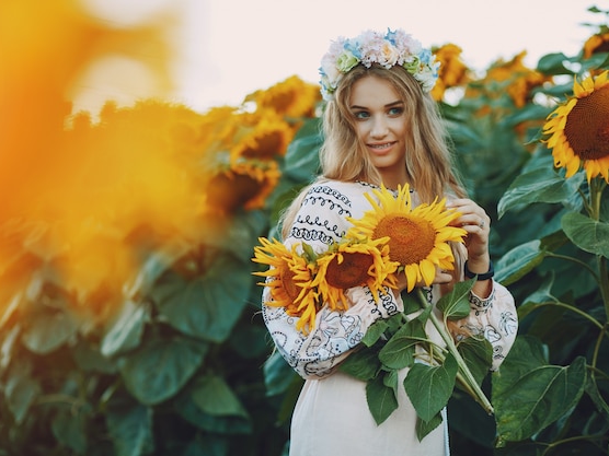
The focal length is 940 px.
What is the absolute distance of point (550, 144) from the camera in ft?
7.26

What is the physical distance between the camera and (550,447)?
2.46 metres

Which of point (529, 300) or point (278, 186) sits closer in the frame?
point (529, 300)

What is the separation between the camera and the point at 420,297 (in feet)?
6.80

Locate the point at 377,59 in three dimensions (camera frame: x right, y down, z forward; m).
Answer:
(0.18, -0.41, 2.28)

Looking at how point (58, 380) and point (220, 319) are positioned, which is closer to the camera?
point (220, 319)

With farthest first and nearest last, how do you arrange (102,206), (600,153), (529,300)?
(102,206), (529,300), (600,153)

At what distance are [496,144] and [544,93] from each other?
918 mm

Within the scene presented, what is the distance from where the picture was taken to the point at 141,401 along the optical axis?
3500 millimetres

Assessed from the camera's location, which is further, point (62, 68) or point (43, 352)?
point (43, 352)

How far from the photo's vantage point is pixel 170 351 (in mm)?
3578

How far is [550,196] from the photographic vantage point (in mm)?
2356

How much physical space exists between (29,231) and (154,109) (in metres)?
1.08

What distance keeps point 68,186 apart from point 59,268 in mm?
384

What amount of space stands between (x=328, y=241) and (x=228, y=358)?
1.79 meters

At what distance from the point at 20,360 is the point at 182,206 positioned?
4.25ft

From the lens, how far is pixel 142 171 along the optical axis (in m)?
3.79

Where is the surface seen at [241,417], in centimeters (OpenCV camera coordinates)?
(-24, 73, 362)

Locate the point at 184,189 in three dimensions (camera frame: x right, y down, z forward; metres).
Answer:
(-0.47, -0.15, 3.67)

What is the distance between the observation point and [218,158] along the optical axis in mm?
3594

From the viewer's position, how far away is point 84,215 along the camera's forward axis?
3.97 metres

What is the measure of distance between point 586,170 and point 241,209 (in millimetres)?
1678

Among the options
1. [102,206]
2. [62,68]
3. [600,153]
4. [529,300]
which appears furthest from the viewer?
[102,206]
